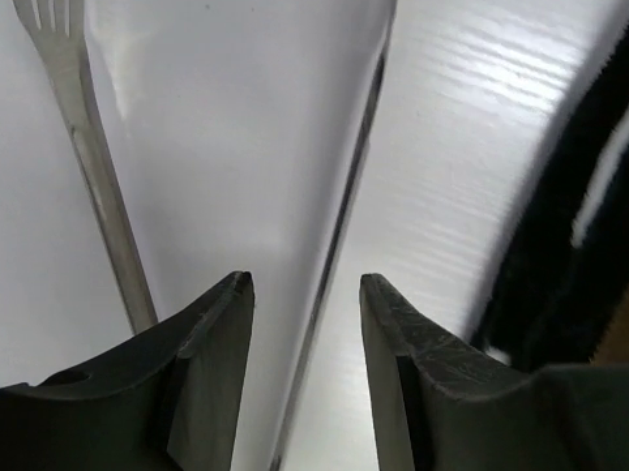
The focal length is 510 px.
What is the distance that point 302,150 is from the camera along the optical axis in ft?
0.61

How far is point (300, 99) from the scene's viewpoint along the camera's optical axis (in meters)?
0.18

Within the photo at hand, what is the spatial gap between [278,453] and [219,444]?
0.11 metres

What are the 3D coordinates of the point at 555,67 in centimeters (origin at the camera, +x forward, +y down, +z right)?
(17.6, -5.9, 8.4)

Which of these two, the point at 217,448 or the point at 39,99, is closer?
the point at 217,448

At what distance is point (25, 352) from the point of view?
20.3 cm

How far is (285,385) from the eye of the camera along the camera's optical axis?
0.655 feet

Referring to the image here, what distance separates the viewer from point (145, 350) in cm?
8.8

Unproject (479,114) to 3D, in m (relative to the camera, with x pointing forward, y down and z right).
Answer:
(0.179, -0.043, 0.059)

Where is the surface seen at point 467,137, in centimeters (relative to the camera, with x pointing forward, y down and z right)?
(18.1, -3.5, 5.5)

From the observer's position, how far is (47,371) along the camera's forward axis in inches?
8.04

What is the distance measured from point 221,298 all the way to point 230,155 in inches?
3.20

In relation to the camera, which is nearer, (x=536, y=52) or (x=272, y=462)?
(x=536, y=52)

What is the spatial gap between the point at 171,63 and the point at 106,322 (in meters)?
0.10

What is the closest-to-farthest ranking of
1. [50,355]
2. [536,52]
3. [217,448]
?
[217,448], [536,52], [50,355]

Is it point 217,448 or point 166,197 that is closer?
point 217,448

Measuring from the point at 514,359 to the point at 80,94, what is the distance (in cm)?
18.4

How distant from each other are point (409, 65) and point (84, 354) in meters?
0.17

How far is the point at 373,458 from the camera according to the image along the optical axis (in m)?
0.20

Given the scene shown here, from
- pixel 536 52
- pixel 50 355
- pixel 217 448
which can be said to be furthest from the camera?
pixel 50 355

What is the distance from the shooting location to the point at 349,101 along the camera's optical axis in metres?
0.18

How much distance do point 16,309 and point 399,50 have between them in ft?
0.58

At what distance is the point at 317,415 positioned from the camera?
0.20 m
